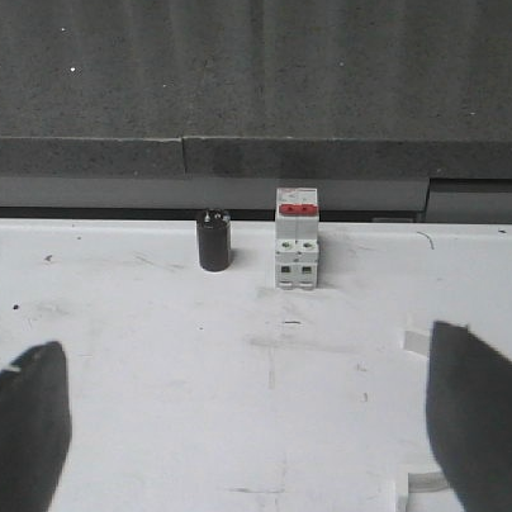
Input: Which way could the black cylinder at <212, 222> slide in the image and risk hitting the breaker at <297, 203>, right or left?
Output: right
Input: To separate the black cylinder at <212, 222> from the breaker at <297, 203> by inserting the gripper between them, on which side of the black cylinder at <212, 222> does it enter in the image, right or left?
Output: right
